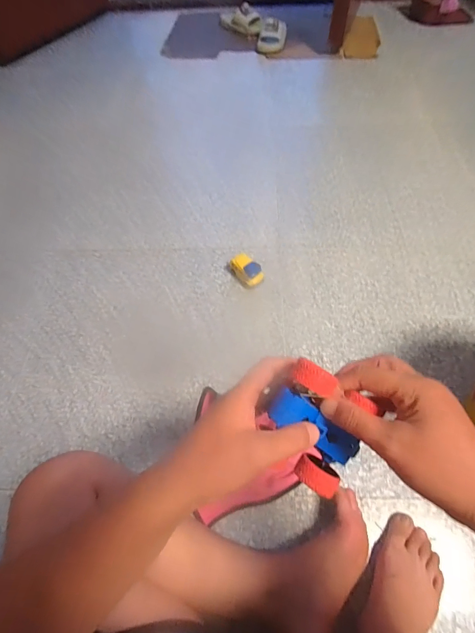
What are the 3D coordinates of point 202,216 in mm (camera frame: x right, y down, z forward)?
(-108, -309, 1005)

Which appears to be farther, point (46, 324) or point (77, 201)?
point (77, 201)

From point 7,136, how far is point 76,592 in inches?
67.07

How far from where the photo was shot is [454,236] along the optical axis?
936 mm

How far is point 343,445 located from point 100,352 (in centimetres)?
64.0

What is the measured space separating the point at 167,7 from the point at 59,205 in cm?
195.6

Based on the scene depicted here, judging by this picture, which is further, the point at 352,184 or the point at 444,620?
the point at 352,184

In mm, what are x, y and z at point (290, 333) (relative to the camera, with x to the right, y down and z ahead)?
(125, 41, 774)

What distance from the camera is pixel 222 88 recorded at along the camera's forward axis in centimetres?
144.4

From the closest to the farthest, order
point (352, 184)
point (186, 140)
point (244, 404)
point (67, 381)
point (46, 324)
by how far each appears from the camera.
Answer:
point (244, 404) < point (67, 381) < point (46, 324) < point (352, 184) < point (186, 140)

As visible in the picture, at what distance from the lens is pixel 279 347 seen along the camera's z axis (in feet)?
2.46

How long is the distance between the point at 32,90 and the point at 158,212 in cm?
122.2

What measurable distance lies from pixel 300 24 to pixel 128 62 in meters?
0.90

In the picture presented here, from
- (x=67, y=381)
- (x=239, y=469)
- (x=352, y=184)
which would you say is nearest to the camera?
(x=239, y=469)

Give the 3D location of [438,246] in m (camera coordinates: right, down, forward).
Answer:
(0.565, -0.195, 0.916)

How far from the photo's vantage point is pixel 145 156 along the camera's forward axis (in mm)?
1199

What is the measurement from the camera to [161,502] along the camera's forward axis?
247 mm

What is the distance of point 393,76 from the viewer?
1.44m

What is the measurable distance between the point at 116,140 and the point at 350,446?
1429 mm

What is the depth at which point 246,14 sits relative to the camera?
1729 mm

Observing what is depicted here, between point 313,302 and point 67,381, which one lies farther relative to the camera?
point 313,302

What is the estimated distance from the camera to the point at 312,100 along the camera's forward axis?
53.83 inches

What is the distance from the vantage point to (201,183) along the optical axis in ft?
3.61
